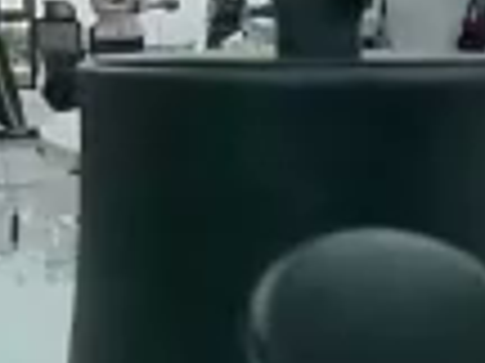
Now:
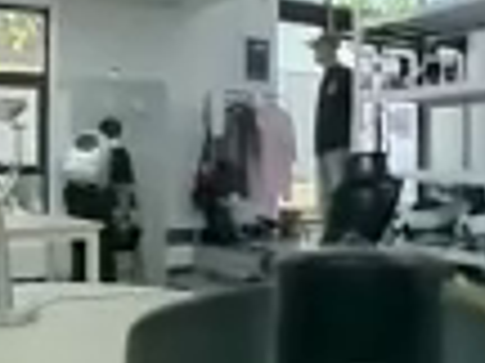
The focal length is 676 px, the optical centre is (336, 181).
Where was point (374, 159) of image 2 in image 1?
out of view
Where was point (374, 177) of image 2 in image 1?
out of view
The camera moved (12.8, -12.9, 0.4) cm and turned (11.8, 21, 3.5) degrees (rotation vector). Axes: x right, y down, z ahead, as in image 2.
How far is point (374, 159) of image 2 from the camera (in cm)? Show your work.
In image 1: out of view, so can't triangulate
Depth: about 307.6 cm
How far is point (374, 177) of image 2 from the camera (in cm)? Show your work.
In image 1: out of view, so can't triangulate
Depth: about 304.2 cm
